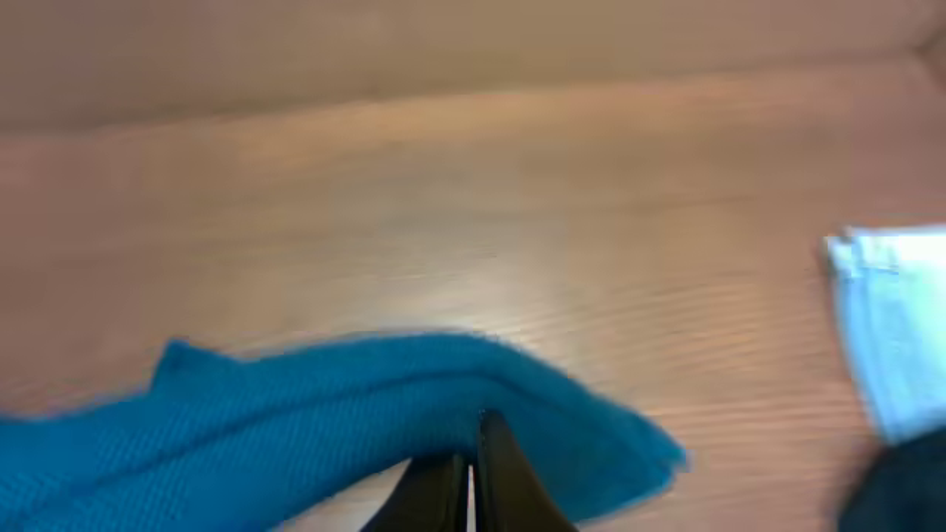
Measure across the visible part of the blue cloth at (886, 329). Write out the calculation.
Real size: about 20.9 cm
Opposite edges: (886, 229), (886, 441)
Size in pixels = 441 - 229 = 212 px
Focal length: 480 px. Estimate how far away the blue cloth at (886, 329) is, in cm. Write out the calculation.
Depth = focal length * real size / size in pixels = 480 * 20.9 / 212 = 47.3 cm
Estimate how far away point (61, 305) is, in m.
0.45
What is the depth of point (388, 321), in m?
0.45
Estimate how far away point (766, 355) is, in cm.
44.3
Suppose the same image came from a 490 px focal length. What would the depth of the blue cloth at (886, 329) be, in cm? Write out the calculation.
Depth = focal length * real size / size in pixels = 490 * 20.9 / 212 = 48.3 cm
